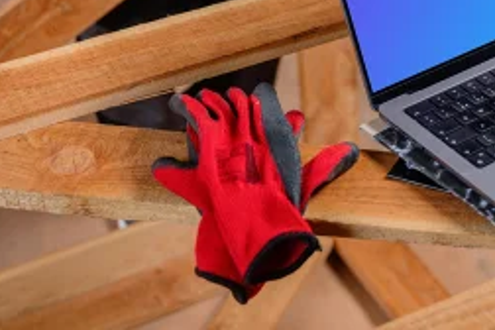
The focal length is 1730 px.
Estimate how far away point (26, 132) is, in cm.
158.3
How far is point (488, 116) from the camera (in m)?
1.591
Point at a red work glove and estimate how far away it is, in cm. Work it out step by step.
Location: (248, 187)
Edges: (234, 89), (258, 289)
Size in pixels = sqrt((258 - 234)^2 + (289 - 89)^2) = 201 px
Physical size ≈ 17.7 cm
Distance from the camera = focal length * physical size / size in pixels = 1730 * 17.7 / 201 = 152.3 cm
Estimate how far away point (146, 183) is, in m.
1.550
